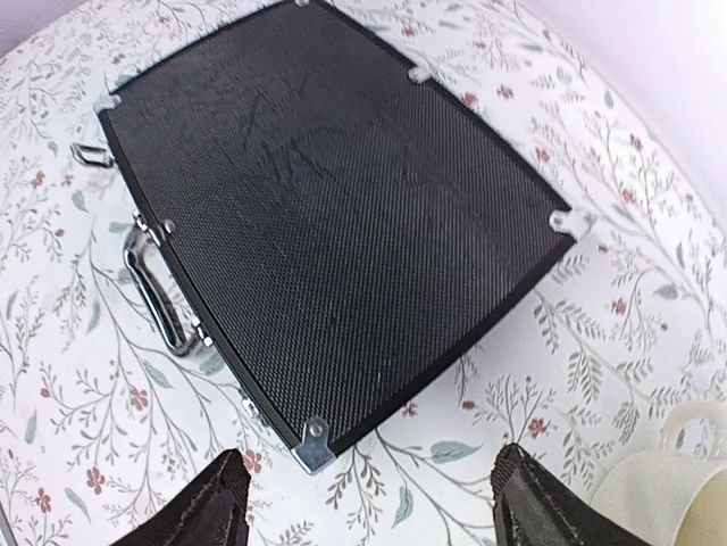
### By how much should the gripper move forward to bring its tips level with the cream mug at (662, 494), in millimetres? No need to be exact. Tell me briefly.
About 41mm along the axis.

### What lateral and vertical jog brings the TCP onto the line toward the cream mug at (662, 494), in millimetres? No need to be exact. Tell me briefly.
That's 217mm right and 143mm down.

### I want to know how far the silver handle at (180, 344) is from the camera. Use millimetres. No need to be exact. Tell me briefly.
Around 231mm.

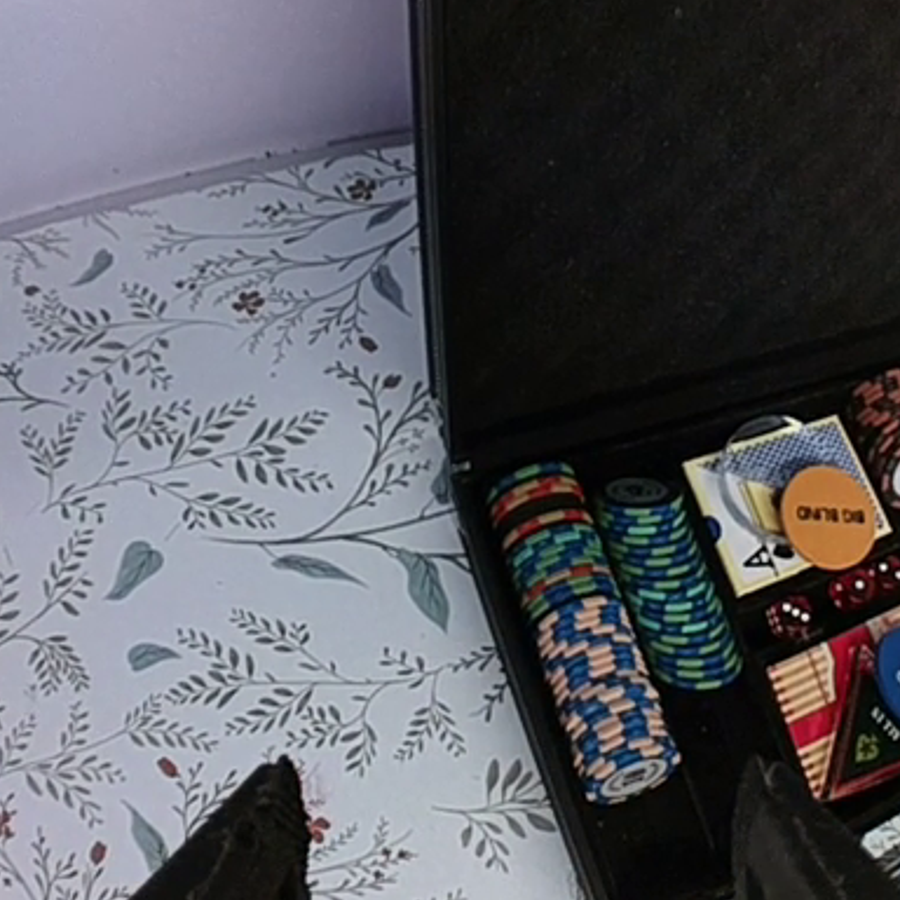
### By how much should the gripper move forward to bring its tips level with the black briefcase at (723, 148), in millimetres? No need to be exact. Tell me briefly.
About 228mm along the axis.

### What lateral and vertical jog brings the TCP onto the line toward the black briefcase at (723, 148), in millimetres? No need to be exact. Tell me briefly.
That's 73mm right and 51mm up.

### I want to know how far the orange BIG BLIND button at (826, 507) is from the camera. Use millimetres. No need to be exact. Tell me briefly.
Around 335mm.

